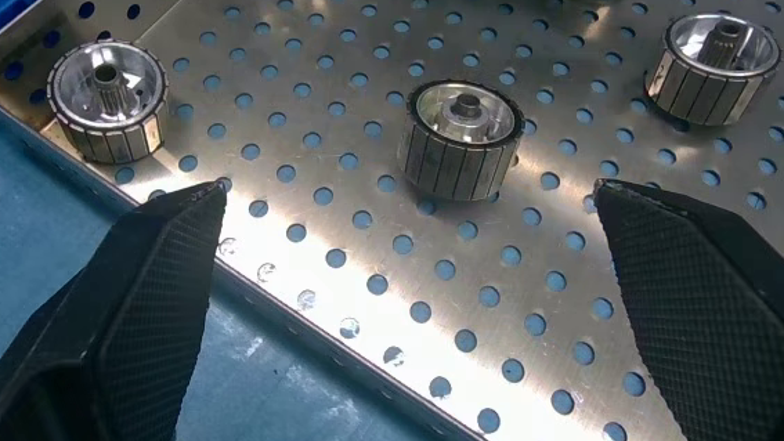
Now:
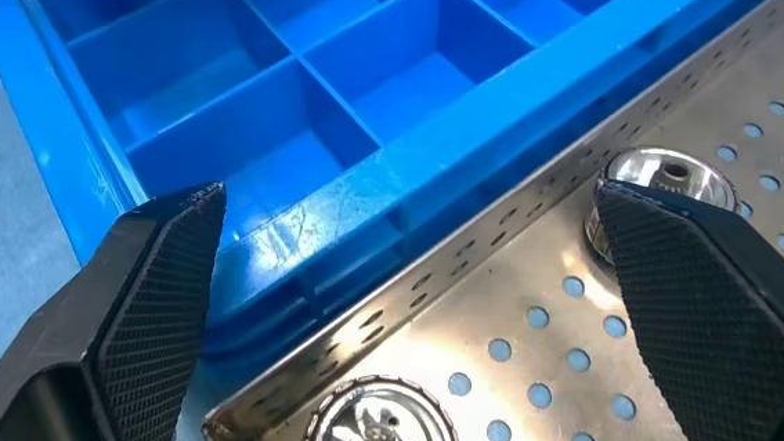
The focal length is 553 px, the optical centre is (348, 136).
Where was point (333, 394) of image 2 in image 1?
[64, 57]
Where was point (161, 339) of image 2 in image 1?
on the gripper
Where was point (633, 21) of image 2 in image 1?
out of view
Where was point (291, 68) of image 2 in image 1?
out of view
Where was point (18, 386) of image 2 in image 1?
on the gripper
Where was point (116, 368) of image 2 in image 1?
on the gripper
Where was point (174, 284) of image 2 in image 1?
on the gripper
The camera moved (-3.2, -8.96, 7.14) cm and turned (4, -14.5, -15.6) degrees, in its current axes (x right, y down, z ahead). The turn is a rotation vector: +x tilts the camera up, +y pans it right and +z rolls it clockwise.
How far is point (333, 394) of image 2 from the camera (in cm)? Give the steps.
In image 1: (64, 57)
Lens distortion: small
With the camera's turn undone = (64, 57) rotated by (-4, 14.5, 15.6) degrees = (247, 52)
Disparity in y = 52 - 394 = -342 px
Pixels from centre = 52 - 136 = -84 px
Depth = (focal length * move down - pixels from centre * move ahead) / disparity = (553 * (-8.96) - (-84) * 7.14) / (-342) = (-4954.88 - (-599.76)) / (-342) = -4355.12 / (-342) = 12.7 cm
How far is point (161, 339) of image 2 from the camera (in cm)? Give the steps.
In image 1: it moves with the camera, so can't triangulate
Depth ≈ 7.1 cm
